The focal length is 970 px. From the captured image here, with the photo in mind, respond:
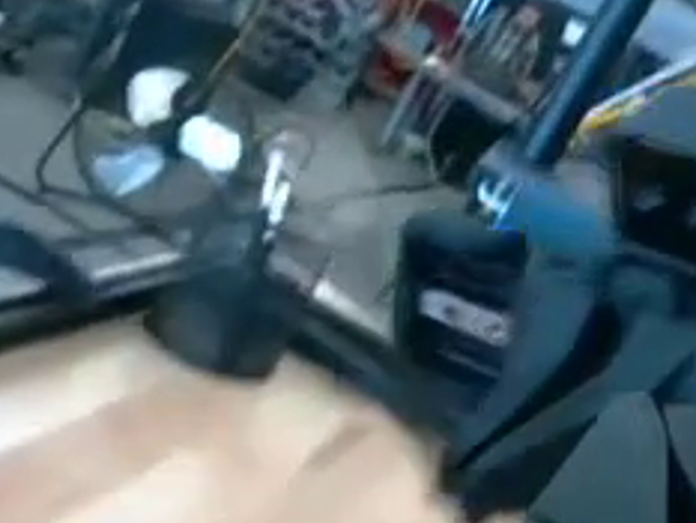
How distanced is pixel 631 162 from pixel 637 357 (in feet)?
0.21

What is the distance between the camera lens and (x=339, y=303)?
74.4 cm

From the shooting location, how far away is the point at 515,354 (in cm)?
26.7

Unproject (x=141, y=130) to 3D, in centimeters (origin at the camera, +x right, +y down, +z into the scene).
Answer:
(-62.2, -41.5, 330.3)

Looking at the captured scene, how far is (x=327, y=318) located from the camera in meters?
0.70

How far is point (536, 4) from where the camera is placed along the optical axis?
5.21 metres

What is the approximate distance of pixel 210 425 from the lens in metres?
0.53

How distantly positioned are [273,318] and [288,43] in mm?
4818

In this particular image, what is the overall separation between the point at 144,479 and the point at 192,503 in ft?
0.08

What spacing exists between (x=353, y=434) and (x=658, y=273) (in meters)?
0.34

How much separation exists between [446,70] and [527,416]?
525.0cm

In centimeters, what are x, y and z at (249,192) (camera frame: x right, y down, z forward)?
(-5.3, -4.0, 59.6)

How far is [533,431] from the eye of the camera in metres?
0.23

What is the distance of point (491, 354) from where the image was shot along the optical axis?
1.079 feet

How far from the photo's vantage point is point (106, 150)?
3.33m

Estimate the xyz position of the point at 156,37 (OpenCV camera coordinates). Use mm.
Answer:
(-719, -884, 4112)

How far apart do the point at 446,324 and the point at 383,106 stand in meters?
5.20

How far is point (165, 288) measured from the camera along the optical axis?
60.6 centimetres
